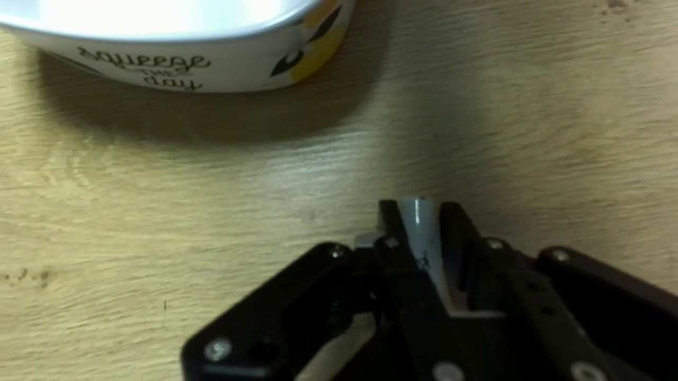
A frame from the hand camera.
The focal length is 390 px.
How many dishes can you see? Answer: There is one dish in view.
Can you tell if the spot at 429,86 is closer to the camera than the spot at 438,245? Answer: nope
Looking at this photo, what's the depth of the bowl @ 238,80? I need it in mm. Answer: 169
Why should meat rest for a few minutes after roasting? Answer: Resting helps the meat hold on to its juices when it is cut.
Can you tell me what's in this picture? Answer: A black gripper holds a slim pale object over a wood-grain surface, with a white lemon-patterned dish reading "squeeze the day" at the top left.
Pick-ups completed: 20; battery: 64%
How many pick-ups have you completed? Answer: 20 pick-ups
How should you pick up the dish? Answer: Gently, gripping it by the rim.
